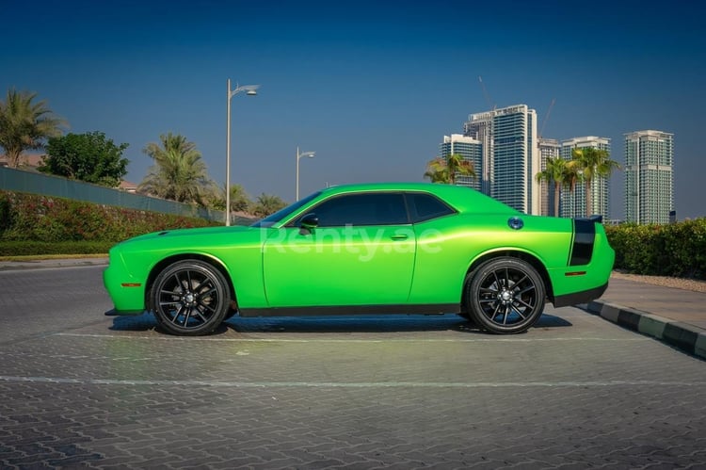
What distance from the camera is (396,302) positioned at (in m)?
7.27

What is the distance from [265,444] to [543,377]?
8.76 ft

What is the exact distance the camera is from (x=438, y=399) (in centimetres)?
469

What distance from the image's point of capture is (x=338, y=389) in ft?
16.4

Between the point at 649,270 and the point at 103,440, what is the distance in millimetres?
16904

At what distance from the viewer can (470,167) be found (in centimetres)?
7519

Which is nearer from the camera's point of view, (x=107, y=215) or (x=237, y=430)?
(x=237, y=430)

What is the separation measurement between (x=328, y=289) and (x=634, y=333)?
3.63m

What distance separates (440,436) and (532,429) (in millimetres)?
575

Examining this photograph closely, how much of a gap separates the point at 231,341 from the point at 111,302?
485 centimetres

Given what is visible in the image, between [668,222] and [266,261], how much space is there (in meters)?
13.6

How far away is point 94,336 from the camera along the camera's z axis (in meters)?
7.39

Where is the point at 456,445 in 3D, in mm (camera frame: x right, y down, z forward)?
(547, 1119, 3668)

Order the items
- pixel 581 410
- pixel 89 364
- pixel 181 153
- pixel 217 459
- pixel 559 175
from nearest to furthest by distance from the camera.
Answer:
pixel 217 459, pixel 581 410, pixel 89 364, pixel 181 153, pixel 559 175

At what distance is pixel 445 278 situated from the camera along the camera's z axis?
7.32 metres

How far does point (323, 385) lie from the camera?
5.11 metres

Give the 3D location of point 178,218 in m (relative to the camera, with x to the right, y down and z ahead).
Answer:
(-12.26, -1.19, 48.50)

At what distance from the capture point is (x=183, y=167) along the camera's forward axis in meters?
59.1

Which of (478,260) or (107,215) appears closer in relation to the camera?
(478,260)

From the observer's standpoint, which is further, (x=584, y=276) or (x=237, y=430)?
(x=584, y=276)

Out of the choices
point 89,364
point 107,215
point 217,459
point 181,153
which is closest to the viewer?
point 217,459

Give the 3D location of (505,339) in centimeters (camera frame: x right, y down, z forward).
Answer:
(161, 110, 730)

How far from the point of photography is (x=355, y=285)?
7184 millimetres
